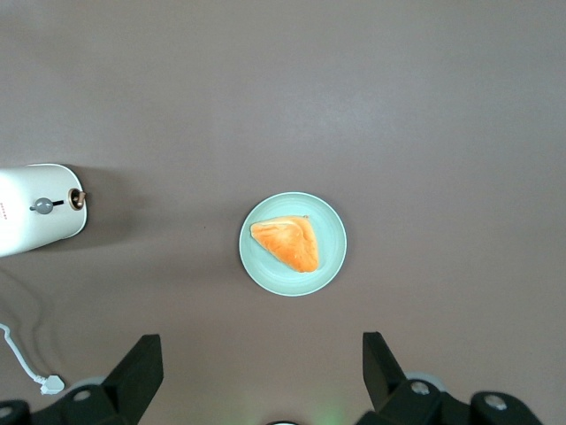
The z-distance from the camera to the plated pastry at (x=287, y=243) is 24 inches.
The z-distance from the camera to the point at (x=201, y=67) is 24 inches.
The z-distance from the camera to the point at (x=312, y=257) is 25 inches.
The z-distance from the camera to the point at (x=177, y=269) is 26 inches.
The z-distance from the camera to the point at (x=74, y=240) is 25 inches.
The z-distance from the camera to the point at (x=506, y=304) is 27 inches.
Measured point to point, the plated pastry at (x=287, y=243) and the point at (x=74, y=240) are 16 inches apart.
